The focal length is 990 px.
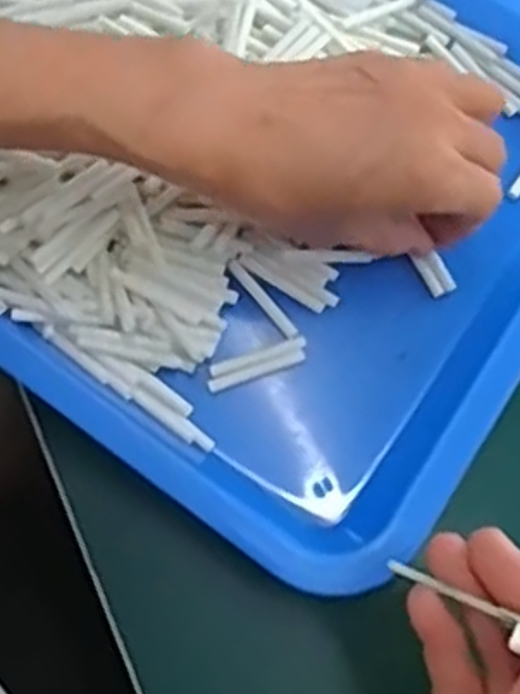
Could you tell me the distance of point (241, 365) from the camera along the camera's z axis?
0.405 meters

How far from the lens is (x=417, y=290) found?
1.373 ft

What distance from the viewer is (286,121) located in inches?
13.26

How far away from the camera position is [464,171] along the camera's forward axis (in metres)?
0.350

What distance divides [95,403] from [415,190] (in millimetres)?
146

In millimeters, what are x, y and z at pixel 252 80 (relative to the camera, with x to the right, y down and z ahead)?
(-3, -94, 341)

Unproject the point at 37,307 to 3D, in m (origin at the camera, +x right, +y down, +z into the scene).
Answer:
(-0.088, -0.016, 0.388)

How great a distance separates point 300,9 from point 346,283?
0.405 ft

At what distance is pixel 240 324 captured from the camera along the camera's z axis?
0.409 metres

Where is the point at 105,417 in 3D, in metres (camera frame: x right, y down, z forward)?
(-0.059, 0.026, 0.386)

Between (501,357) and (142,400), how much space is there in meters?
0.139

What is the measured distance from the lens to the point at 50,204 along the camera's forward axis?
0.387 meters

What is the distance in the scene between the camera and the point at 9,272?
1.289 feet

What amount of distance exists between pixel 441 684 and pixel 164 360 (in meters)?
0.158

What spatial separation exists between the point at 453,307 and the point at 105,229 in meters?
0.147

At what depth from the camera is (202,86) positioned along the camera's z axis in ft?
1.095

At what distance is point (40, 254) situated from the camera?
1.277 ft

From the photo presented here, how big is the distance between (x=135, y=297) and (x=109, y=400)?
0.042 metres
